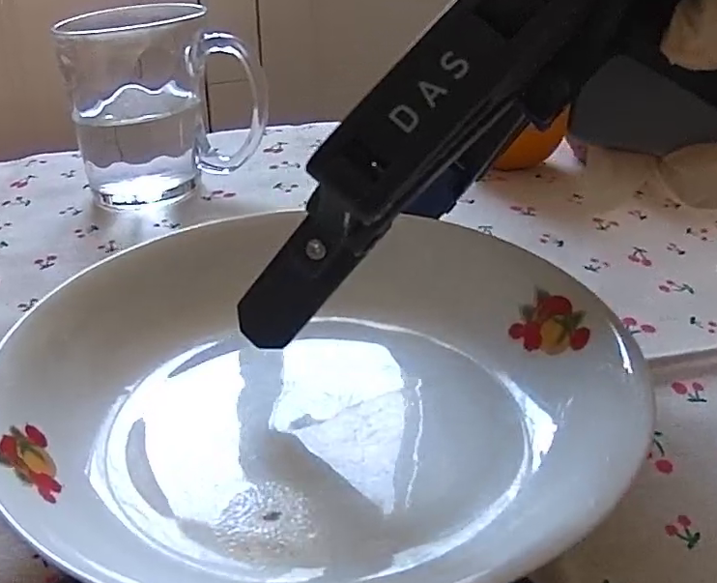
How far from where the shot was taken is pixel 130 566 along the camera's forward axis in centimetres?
13.5

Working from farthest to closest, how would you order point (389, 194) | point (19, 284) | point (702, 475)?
point (19, 284)
point (702, 475)
point (389, 194)

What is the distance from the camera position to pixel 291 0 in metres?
1.043

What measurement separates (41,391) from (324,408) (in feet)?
0.252

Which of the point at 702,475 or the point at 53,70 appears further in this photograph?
the point at 53,70

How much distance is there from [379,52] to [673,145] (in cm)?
100.8

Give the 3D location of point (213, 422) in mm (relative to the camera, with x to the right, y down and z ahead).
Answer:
(-39, 35, 189)

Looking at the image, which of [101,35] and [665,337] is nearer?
[665,337]

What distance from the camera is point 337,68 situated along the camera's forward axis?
1119 millimetres

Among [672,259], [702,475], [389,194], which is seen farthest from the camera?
[672,259]

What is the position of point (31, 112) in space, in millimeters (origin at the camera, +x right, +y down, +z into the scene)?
(-495, -292, 1012)

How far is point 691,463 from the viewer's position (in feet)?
0.677

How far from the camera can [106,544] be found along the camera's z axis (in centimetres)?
14.0

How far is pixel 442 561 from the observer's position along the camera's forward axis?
15.0 centimetres

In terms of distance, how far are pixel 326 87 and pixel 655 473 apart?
101.3 cm

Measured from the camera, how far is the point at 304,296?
0.581ft

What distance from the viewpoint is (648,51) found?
164 mm

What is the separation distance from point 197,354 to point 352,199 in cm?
8.8

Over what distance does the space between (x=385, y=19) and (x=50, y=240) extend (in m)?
0.889

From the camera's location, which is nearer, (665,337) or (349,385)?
(349,385)

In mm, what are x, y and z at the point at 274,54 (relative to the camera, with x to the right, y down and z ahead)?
(-123, -373, 1080)

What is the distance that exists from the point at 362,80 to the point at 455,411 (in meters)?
1.020

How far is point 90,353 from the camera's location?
7.66 inches
